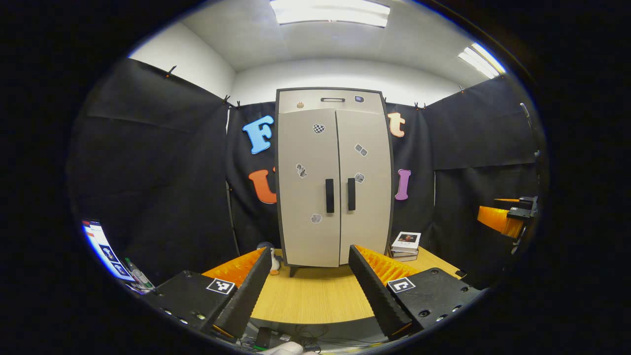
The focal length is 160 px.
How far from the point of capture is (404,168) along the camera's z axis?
3.979ft

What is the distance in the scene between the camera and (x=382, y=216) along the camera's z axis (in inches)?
25.81

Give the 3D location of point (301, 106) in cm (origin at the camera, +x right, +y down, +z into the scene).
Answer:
(-6.1, -39.1, 67.6)

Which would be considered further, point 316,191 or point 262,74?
point 262,74

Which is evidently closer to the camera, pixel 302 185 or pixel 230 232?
pixel 302 185

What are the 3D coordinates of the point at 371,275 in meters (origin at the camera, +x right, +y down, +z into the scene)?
(0.039, 0.075, 0.083)

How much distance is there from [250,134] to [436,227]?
1916mm

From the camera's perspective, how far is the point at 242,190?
122.1 centimetres

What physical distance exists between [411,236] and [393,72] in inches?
85.76

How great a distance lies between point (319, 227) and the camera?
2.090 feet

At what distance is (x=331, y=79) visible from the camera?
160.6 cm

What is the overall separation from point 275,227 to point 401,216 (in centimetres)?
110.9

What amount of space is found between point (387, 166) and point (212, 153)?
1.174m

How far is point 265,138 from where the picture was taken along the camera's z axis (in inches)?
49.46

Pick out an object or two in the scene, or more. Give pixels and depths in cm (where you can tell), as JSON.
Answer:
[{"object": "marker pen", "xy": [136, 271]}, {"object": "small toy penguin", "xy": [274, 256]}, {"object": "lit screen", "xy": [105, 249]}, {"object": "desk", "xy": [316, 296], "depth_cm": 51.4}]

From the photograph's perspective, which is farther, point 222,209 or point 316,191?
point 222,209

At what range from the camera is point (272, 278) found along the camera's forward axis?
0.650m

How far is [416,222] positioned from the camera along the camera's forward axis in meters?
1.178
